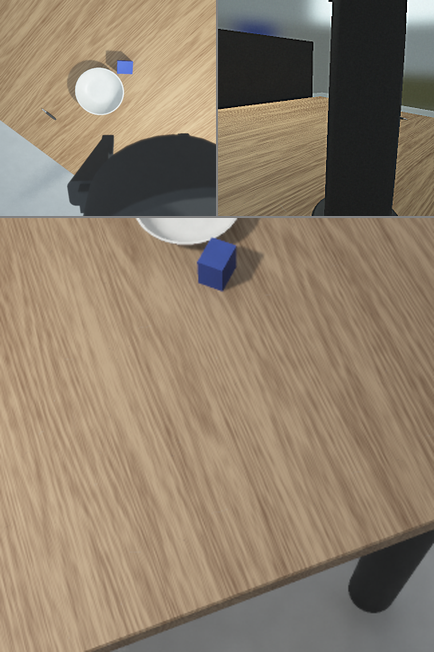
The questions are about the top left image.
Q: distance from camera to the bowl at (x=99, y=91)? Roughly is fine.
A: 18 in
Q: What depth would a depth sensor at the camera report for the block at (x=124, y=67)? Roughly is fine.
A: 15 in
Q: Say the depth of the surface at (x=155, y=18). Roughly is fine.
A: 15 in
Q: The plug at (x=49, y=115) — depth? Roughly is fine.
A: 19 in
Q: Which would the camera see as farther away: the surface at (x=45, y=135) or the surface at (x=188, y=19)?
A: the surface at (x=45, y=135)
Q: Measure the straight-line distance from the plug at (x=49, y=115) to the block at (x=124, y=67). Roughly is fine.
A: 10 in
Q: For the log: distance between the bowl at (x=99, y=91) and the surface at (x=148, y=124)? Roughly is fine.
A: 7 in
